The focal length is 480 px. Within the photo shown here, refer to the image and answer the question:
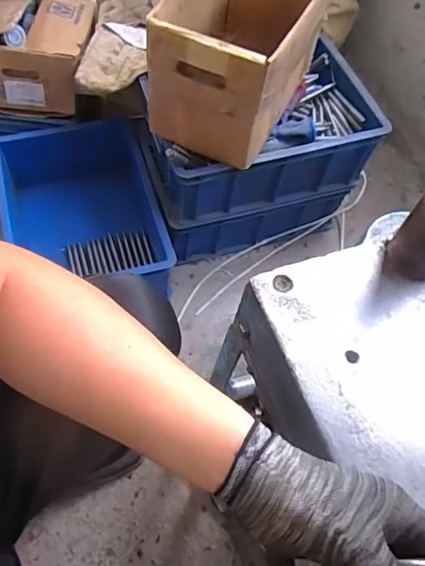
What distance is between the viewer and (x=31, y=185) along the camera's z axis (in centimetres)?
107.6

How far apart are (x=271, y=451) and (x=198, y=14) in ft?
2.416

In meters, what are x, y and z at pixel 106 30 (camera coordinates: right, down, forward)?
(-0.213, -0.495, 0.933)

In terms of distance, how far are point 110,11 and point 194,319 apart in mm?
669

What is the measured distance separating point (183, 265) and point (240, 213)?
0.175 m

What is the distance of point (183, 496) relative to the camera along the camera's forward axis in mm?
802

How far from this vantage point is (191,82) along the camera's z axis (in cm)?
69.0

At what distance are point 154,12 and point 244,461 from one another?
0.611 metres

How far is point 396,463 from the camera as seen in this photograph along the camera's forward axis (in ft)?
1.450

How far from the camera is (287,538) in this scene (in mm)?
311

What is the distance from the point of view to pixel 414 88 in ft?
4.056

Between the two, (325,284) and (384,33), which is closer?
(325,284)

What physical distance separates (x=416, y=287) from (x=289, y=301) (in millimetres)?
141

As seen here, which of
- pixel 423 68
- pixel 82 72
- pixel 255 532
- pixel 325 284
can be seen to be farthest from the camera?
pixel 423 68

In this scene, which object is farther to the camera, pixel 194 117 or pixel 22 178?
pixel 22 178

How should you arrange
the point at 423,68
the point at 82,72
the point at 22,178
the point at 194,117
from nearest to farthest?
1. the point at 194,117
2. the point at 82,72
3. the point at 22,178
4. the point at 423,68

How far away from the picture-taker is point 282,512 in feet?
1.013

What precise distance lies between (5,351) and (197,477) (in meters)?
0.171

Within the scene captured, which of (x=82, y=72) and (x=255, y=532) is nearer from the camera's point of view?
(x=255, y=532)

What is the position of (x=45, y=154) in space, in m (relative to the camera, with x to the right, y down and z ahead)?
(-0.375, -0.284, 1.035)

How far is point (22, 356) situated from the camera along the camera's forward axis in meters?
0.346

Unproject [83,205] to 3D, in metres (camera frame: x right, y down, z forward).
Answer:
(-0.314, -0.184, 1.124)

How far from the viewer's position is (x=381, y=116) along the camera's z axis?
883 millimetres
